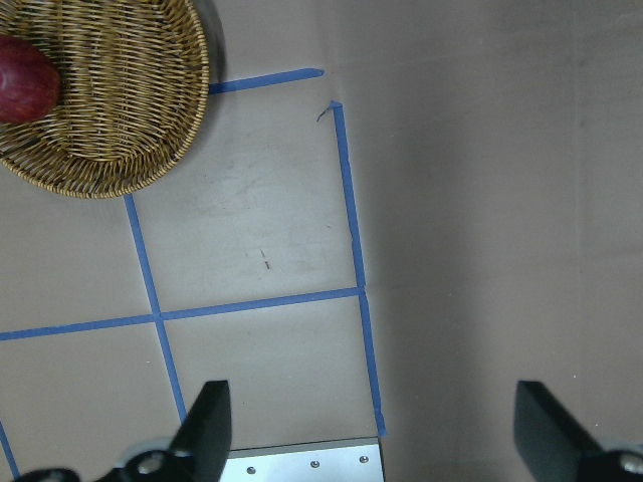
From the camera, how far is the point at x=448, y=89, in millimeters?
472 millimeters.
For the point at x=61, y=384 and the basket seen at x=112, y=121, whose distance to the camera is larger?
The point at x=61, y=384.
depth of the point at x=431, y=260
Give it in millimeters.
522 millimeters.
Work out whether the point at x=347, y=434 or the point at x=199, y=132 is the more distant one.
The point at x=347, y=434.
depth of the point at x=332, y=255
Give it in millimeters.
524 millimeters.
